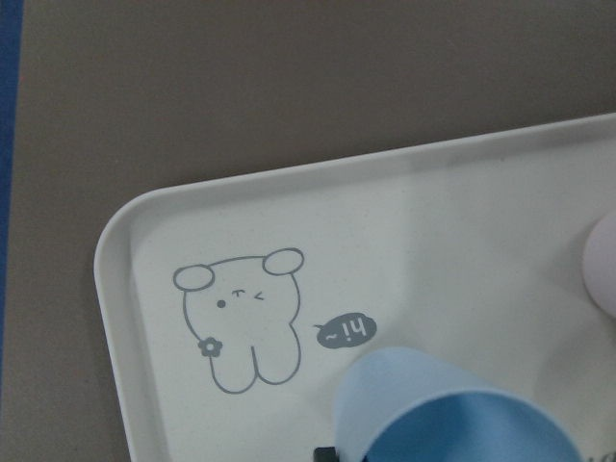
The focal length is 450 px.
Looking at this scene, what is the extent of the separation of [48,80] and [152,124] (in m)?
0.048

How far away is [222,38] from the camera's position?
200mm

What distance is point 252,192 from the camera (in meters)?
0.201

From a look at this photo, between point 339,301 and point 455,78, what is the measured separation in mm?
117

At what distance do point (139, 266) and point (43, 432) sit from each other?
0.290ft

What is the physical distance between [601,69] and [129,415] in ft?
0.884

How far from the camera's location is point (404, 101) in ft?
0.679

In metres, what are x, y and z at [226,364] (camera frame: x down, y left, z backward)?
(0.060, 0.038, -0.206)

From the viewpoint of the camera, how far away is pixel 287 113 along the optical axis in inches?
8.01

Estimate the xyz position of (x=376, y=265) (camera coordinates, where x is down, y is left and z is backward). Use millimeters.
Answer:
(15, -32, -208)

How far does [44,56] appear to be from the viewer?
0.195 metres

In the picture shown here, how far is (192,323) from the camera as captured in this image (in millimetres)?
203

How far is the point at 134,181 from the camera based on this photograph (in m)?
0.200

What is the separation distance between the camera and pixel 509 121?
211 millimetres

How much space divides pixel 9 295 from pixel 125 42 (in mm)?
123

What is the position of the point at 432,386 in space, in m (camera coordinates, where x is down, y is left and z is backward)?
(0.063, -0.051, -0.184)

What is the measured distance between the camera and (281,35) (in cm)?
20.1
